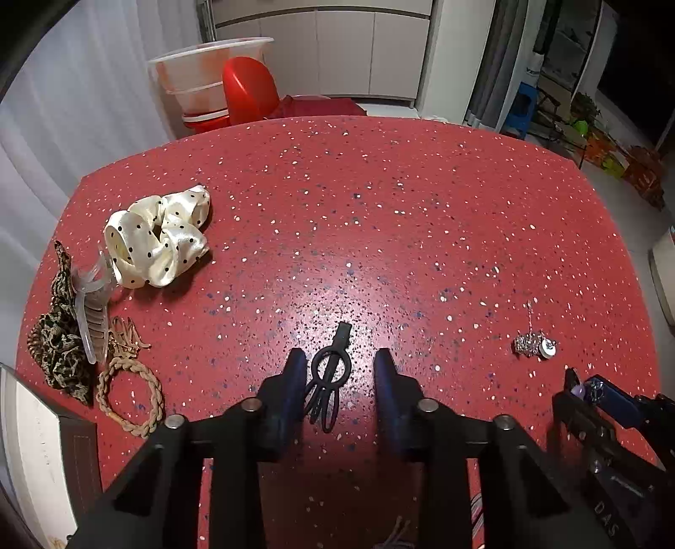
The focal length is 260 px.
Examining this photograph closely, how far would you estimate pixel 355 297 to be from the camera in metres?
0.144

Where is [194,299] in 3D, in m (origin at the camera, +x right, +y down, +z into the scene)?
(-0.090, 0.007, 0.143)

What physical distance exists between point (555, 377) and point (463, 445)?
12.4 cm

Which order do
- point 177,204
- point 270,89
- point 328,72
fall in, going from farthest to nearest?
1. point 328,72
2. point 270,89
3. point 177,204

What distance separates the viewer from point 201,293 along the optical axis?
0.145 meters

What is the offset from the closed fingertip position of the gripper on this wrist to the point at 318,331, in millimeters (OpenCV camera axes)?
(-11, -12, 5)

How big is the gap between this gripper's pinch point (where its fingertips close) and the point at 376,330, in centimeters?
2.4

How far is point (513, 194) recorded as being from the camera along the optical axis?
0.189m

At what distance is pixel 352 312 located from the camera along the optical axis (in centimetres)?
14.0

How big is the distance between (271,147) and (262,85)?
52.6 cm

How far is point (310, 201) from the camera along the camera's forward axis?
17.7 centimetres

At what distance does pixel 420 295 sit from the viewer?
0.476 ft

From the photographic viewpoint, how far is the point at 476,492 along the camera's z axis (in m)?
0.094

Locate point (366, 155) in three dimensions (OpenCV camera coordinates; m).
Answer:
(0.023, -0.115, 0.203)

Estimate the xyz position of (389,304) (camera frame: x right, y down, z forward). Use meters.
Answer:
(0.028, 0.009, 0.143)

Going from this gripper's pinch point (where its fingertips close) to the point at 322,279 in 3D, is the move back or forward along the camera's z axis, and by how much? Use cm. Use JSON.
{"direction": "forward", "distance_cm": 1.8}

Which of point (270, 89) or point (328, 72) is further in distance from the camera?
point (328, 72)

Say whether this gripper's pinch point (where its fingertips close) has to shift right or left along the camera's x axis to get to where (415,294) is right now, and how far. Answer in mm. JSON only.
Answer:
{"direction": "right", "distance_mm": 44}

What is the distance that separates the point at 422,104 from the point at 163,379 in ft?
5.342

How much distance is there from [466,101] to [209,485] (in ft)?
5.667

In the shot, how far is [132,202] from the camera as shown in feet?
0.620

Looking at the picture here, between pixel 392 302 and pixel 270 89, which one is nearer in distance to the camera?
pixel 392 302

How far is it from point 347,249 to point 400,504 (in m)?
0.149

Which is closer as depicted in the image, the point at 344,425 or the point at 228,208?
the point at 344,425

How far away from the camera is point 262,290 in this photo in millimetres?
146

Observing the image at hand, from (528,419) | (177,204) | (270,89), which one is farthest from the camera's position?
(270,89)

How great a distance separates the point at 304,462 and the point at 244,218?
156mm
